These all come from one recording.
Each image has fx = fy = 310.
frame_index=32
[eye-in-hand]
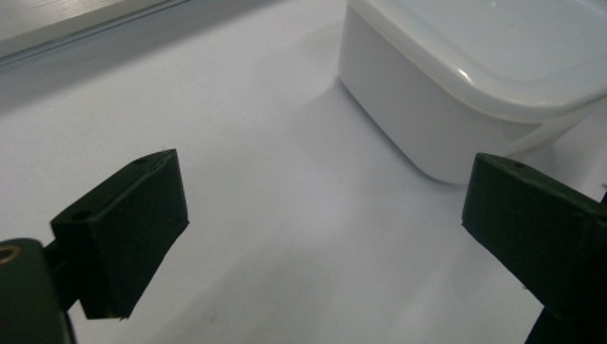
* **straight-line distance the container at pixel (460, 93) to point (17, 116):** 22.8 centimeters.
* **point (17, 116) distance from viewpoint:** 17.3 centimeters.
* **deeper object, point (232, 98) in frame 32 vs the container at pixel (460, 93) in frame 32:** Point (232, 98) in frame 32.
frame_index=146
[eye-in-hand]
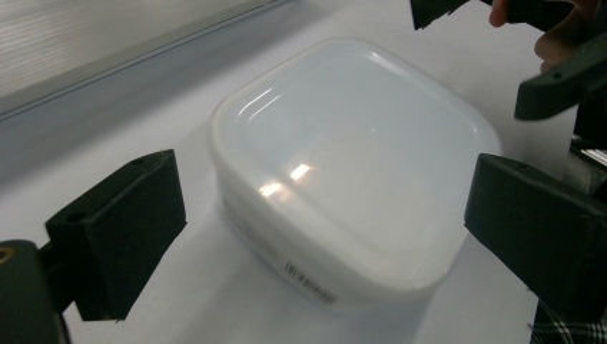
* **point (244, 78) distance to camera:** 24.2 centimeters.
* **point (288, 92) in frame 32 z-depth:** 19.9 centimeters.
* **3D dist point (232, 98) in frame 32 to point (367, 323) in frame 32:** 14.5 centimeters.
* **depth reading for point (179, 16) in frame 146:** 23.8 centimeters.
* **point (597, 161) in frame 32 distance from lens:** 18.6 centimeters.
